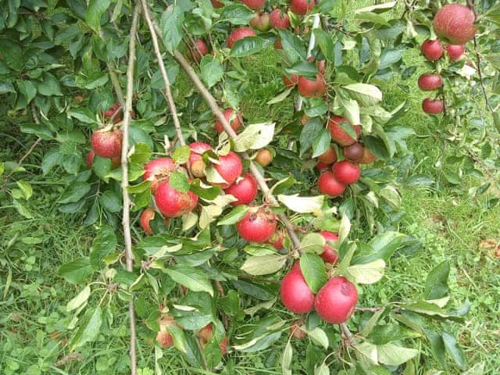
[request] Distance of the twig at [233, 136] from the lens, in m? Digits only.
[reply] 1.313
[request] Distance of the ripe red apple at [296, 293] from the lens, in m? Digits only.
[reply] 1.252
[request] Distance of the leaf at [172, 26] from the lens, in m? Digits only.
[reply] 1.343
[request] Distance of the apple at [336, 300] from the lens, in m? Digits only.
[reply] 1.202
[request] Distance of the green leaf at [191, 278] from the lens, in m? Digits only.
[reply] 1.206
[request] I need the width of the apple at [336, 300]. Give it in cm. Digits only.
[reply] 7.4
